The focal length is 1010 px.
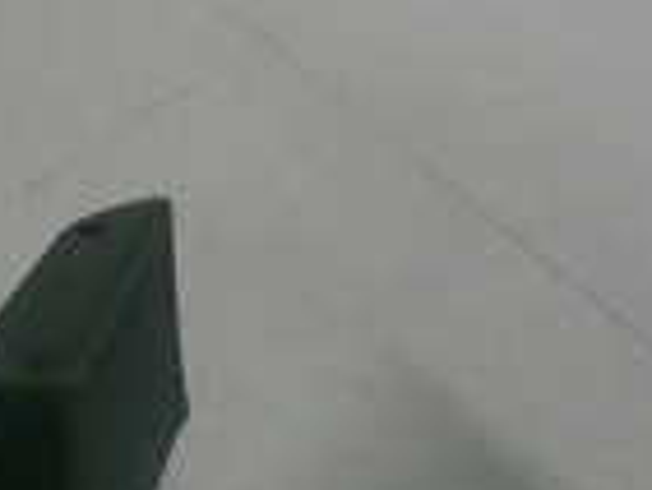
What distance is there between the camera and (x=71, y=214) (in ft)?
0.498

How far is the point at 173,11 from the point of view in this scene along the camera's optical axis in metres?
0.177

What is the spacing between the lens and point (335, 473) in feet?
0.433

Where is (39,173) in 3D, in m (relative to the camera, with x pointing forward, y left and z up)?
(0.156, 0.044, 0.011)

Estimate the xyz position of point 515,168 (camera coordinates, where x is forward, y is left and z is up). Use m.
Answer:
(0.163, -0.031, 0.013)

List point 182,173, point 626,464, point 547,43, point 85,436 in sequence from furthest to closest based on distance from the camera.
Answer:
point 547,43 → point 182,173 → point 626,464 → point 85,436

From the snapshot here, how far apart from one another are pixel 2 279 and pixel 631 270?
0.306 feet

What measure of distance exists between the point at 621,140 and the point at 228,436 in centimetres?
8.3

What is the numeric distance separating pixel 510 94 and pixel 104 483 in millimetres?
116

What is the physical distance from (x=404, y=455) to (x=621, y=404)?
0.106 ft

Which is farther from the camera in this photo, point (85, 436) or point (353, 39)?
point (353, 39)

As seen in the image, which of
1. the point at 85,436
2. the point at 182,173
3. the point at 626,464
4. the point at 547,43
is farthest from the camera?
the point at 547,43

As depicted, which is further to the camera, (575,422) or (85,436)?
(575,422)

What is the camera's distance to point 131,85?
0.548 ft

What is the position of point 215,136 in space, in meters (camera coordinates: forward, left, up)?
(0.162, 0.018, 0.018)

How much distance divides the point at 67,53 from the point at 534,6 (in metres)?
0.085

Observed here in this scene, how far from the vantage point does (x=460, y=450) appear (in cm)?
13.5

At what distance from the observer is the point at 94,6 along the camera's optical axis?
0.579ft

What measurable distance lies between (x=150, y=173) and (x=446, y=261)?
0.157 ft

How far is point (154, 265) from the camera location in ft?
0.306

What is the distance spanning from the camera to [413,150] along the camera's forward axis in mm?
163

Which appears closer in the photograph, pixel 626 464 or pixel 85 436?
pixel 85 436

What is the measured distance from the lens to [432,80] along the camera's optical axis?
6.79 inches
